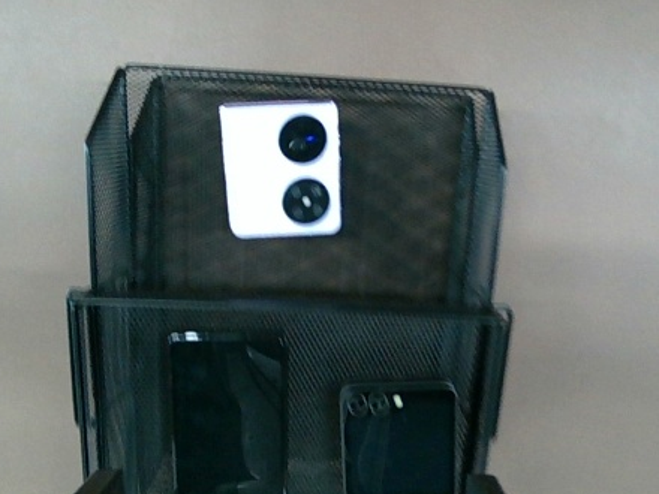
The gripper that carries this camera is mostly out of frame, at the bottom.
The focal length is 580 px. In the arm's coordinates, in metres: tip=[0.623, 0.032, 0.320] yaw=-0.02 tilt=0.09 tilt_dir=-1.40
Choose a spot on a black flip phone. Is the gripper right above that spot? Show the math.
Black flip phone: at (226, 373)
Spot straight below the gripper: (315, 272)
Error right in the picture ≈ -0.054 m
Error up in the picture ≈ -0.036 m
Picture right, in the arm's axes = (cos(yaw), sin(yaw)) = (cos(-0.02), sin(-0.02)) = (1.000, -0.020)
Picture up, in the arm's axes = (-sin(yaw), cos(yaw)) = (0.020, 1.000)
Move = error right × picture right + error up × picture up = -0.054 × (1.000, -0.020) + (-0.036) × (0.020, 1.000) = (-0.055, -0.035) m
New position = tip + move = (0.623, 0.032) + (-0.055, -0.035) = (0.568, -0.003) m
Length of the move = √((-0.055)² + (-0.035)²) = 0.065 m
Lined up (within 0.02 m)? 0.065 ≥ 0.02, so no
